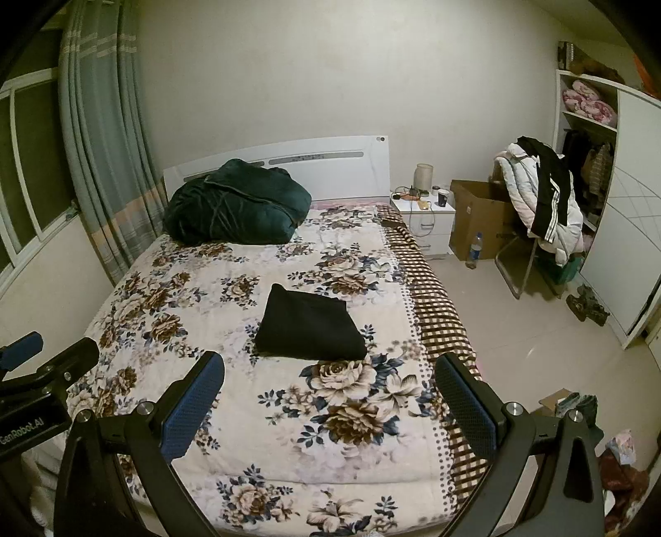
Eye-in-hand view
[request] Compare the depth of the nightstand and the floral sheet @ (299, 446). Which is farther?
[reply] nightstand
[request] Width across the small black garment @ (301, 325), please. Give it in m.
[reply] 0.337
[request] How far does the small black garment @ (301, 325) lie from the point of view of this shot, in m?
[reply] 0.797
[request] what's the real distance the nightstand @ (430, 226) to the small black garment @ (301, 325)
Give it in m.
[reply] 1.385
